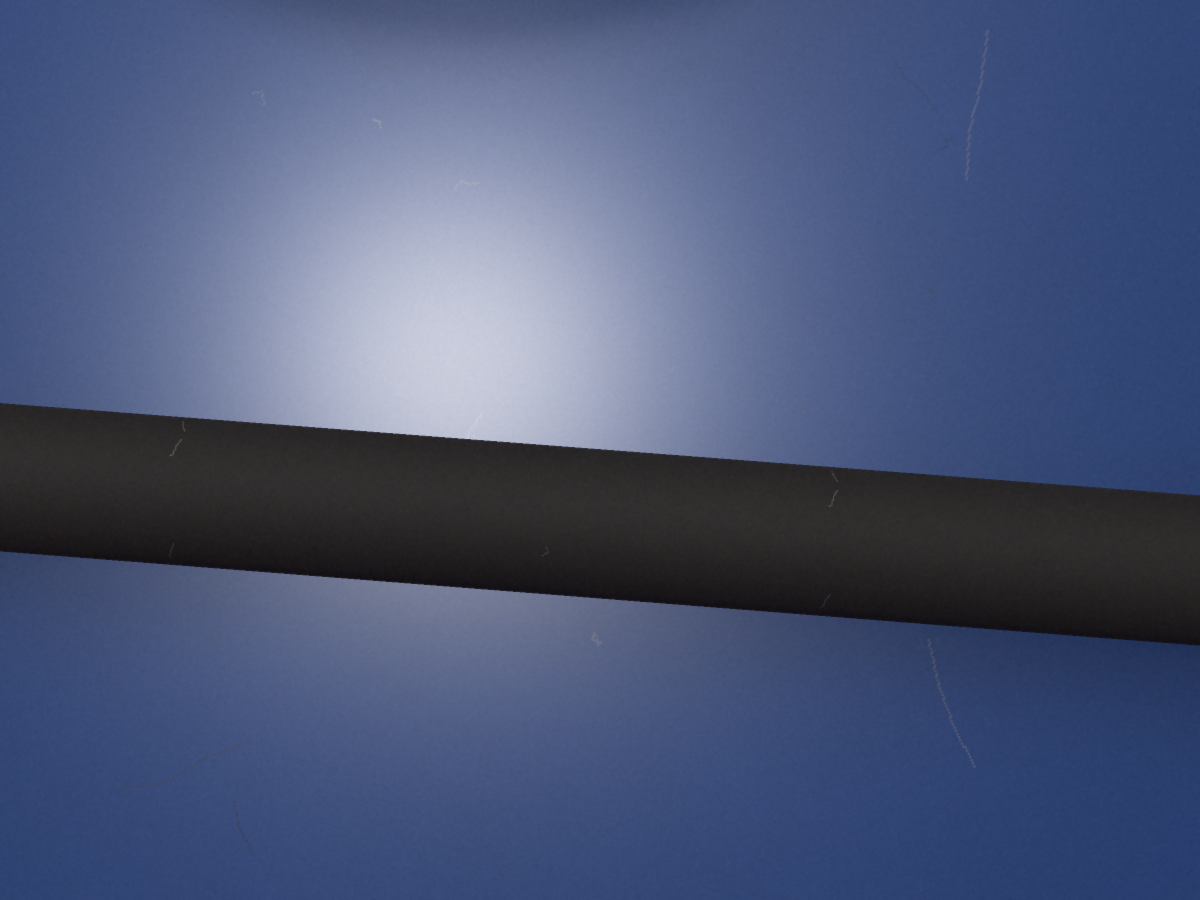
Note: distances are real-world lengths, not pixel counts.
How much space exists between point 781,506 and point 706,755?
0.049 m

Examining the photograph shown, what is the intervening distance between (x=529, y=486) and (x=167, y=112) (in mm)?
98

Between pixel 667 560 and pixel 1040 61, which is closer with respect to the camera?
pixel 667 560

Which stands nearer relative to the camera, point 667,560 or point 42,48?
point 667,560

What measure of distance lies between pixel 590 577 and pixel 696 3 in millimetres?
106

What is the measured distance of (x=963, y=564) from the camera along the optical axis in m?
0.407

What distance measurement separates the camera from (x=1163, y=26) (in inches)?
17.37

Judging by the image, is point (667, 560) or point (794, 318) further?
point (794, 318)

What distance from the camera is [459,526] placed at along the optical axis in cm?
41.0

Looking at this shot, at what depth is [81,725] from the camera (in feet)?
1.421

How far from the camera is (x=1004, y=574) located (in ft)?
1.337

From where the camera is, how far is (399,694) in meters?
0.432

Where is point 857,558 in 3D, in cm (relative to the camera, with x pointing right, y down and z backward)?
(4.2, 1.8, -40.8)

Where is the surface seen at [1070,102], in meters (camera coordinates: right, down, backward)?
(0.082, -0.061, -0.440)

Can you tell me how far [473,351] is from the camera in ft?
1.437

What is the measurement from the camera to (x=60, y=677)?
434 millimetres

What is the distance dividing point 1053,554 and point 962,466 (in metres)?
0.032

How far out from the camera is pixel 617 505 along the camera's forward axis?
1.343 feet

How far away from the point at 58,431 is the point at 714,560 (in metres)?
0.110

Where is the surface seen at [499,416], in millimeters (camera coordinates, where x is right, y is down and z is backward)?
(-17, -6, -437)

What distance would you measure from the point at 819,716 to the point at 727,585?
34 millimetres
